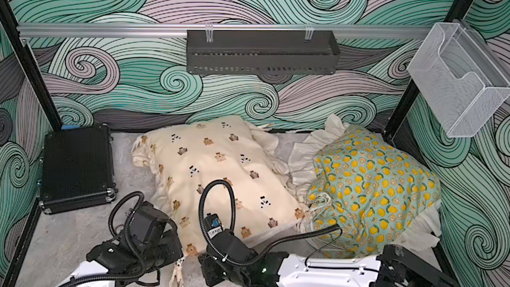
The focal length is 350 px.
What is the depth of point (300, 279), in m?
0.571
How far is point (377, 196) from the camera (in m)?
0.958
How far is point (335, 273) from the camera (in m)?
0.527
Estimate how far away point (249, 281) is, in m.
0.653
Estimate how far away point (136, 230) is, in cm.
64.0
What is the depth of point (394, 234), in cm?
92.6
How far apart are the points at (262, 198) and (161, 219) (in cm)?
39.5
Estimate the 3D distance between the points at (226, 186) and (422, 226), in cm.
62.1
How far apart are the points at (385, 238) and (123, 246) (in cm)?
68.9
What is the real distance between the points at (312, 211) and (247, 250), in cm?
36.3
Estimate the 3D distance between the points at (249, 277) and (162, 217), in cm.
19.9
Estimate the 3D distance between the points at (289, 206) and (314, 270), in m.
0.409
